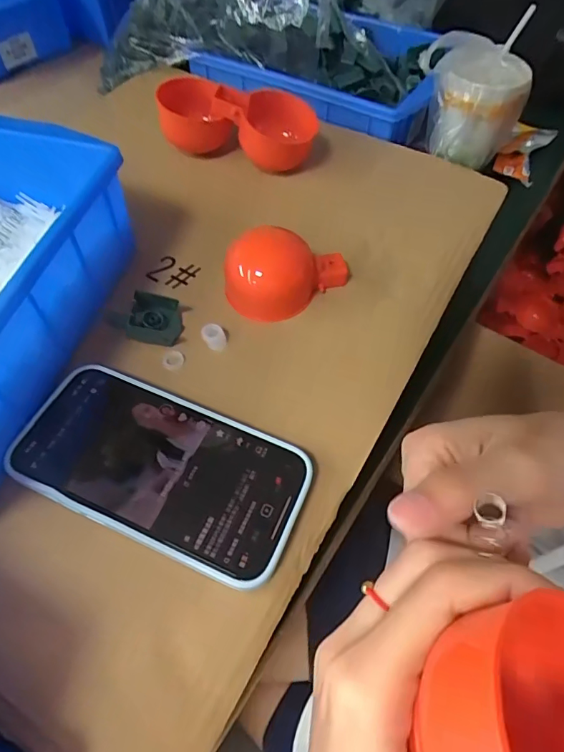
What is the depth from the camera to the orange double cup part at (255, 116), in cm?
38.7
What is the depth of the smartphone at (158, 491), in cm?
24.2
